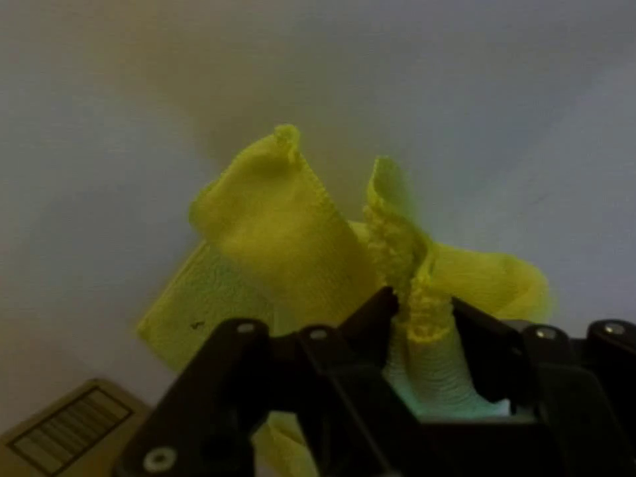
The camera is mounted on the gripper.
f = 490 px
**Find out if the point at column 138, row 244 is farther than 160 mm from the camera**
Yes

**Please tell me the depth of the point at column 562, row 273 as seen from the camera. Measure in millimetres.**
257

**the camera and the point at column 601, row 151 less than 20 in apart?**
Yes

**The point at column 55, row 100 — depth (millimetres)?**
346

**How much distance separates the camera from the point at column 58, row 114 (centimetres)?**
34.8

